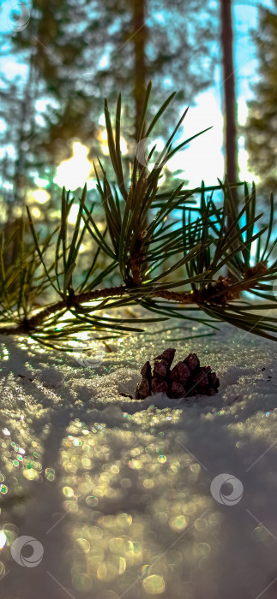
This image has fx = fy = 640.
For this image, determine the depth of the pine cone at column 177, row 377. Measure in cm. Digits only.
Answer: 35.7
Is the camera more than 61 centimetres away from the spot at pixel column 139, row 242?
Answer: No.
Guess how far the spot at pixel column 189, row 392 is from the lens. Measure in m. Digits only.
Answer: 0.353
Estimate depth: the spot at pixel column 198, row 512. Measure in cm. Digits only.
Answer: 25.4
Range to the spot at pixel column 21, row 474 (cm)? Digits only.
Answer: 28.1
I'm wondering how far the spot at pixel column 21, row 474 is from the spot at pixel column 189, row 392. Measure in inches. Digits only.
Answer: 4.4
